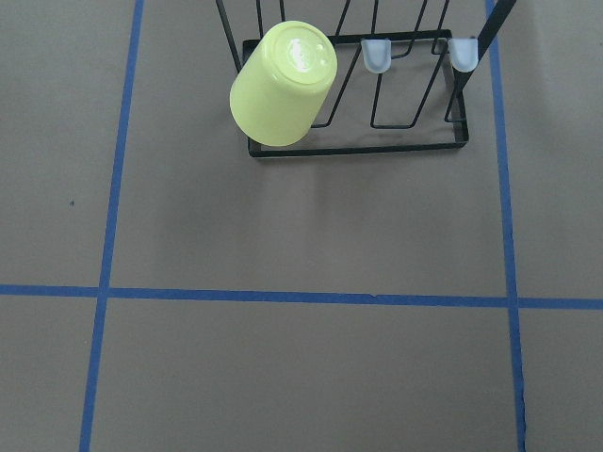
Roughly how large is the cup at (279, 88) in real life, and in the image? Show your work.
Actual size ≈ 10.0 cm
Edge pixels: (253, 138), (313, 27)
Apparent size = sqrt((313 - 253)^2 + (138 - 27)^2) = 126 px
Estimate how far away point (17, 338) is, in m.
0.433
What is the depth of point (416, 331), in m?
0.423
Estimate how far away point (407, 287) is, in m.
0.432
